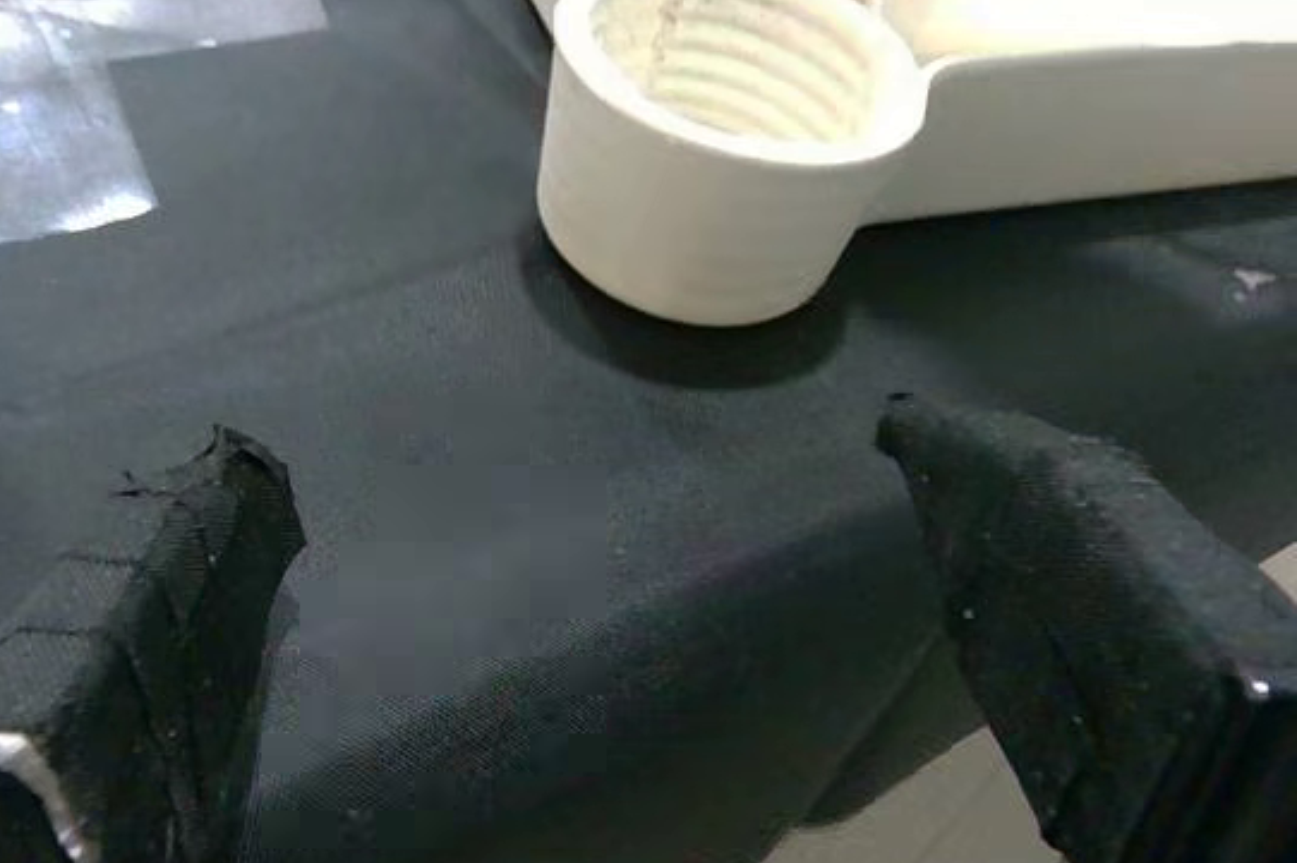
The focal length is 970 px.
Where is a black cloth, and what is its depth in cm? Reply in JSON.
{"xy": [612, 619], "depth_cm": 13.7}
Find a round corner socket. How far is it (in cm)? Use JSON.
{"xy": [734, 111], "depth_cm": 18.0}
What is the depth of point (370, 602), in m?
0.131
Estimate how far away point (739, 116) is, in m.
0.180
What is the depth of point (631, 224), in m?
0.156
